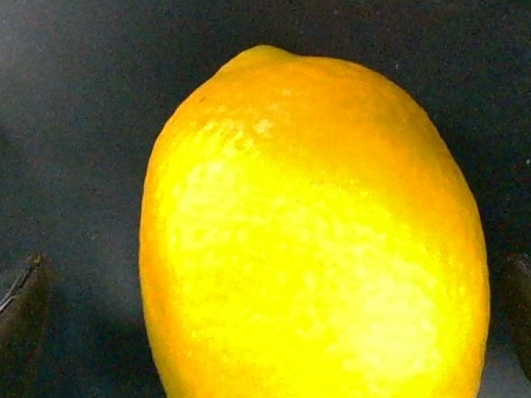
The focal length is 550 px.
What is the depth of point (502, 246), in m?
0.14
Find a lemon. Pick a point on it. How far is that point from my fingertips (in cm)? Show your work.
Where the fingertips would meet: at (268, 273), depth ≈ 10.0 cm
Lemon: at (315, 263), depth ≈ 8.1 cm
Forward = object depth - fingertip depth = 8.1 - 10.0 = -1.9 cm
Right of the fingertips ≈ 0.5 cm
Down from the fingertips ≈ -0.6 cm
Total distance = √(forward² + right² + down²) = √((-1.9)² + 0.5² + (-0.6)²) = 2.1 cm
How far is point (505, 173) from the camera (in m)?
0.15
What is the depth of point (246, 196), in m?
0.09
